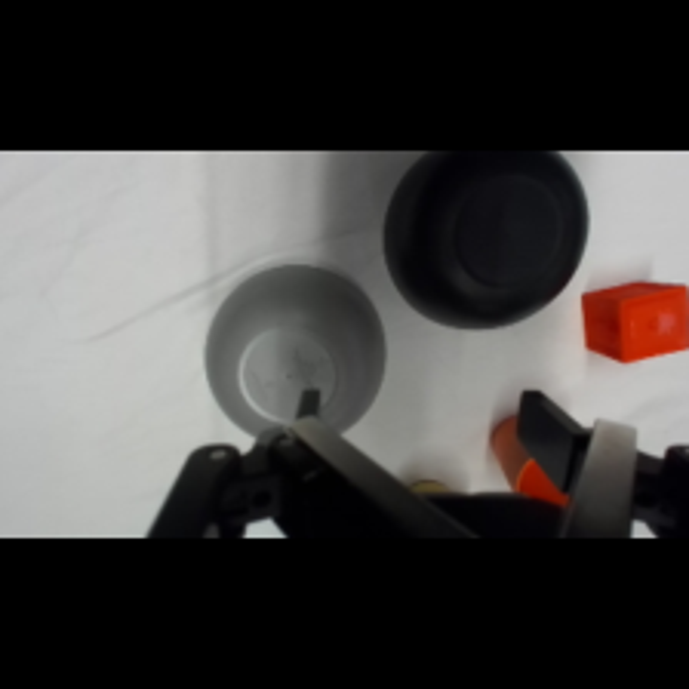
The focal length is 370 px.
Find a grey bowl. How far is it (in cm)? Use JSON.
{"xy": [287, 330], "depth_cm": 30.4}
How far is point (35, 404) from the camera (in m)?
0.38
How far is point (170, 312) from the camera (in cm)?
35.9
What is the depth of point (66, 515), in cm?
40.7
